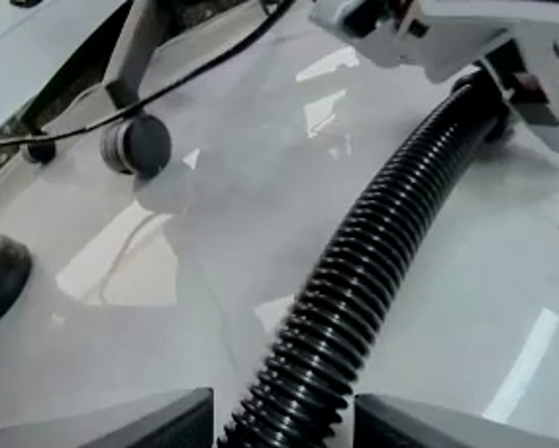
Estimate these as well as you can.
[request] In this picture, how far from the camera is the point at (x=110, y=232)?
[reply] Estimated at 26.2 centimetres.
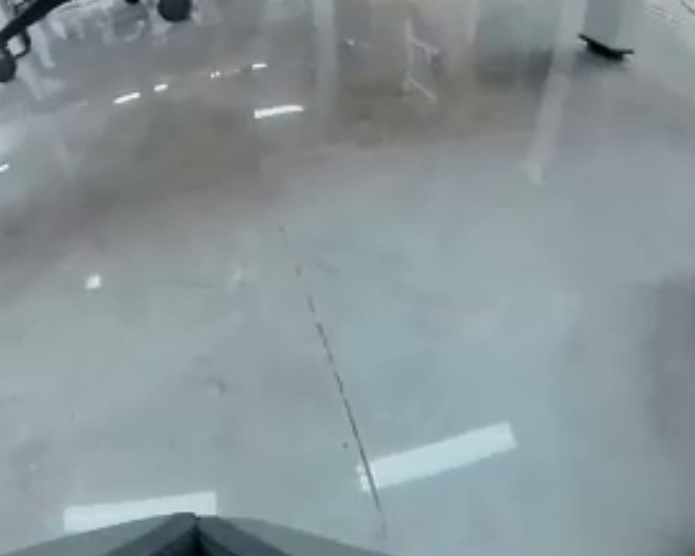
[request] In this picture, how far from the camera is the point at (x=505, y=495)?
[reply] Estimated at 12.3 centimetres.
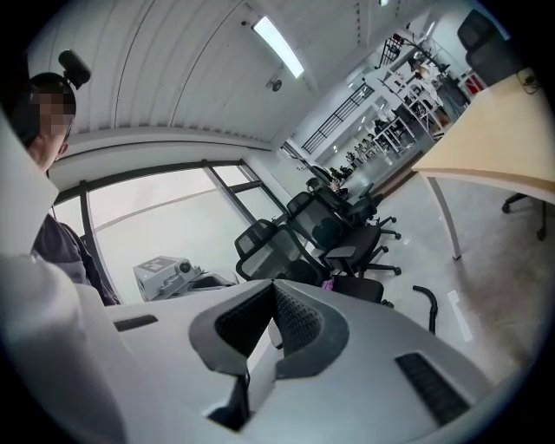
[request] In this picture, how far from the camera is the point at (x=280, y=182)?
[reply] Estimated at 245.6 centimetres.
